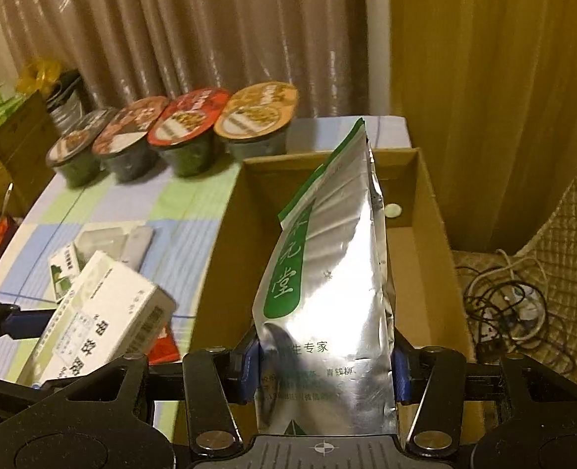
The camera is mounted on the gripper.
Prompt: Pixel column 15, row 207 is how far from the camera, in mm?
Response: 1139 mm

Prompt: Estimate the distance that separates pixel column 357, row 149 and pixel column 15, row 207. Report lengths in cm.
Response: 146.6 cm

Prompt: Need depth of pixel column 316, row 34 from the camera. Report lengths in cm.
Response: 135.4 cm

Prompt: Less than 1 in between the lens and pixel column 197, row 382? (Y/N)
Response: N

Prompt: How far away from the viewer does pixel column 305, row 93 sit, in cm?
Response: 157.1 cm

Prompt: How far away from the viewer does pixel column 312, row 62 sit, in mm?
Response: 1457 mm

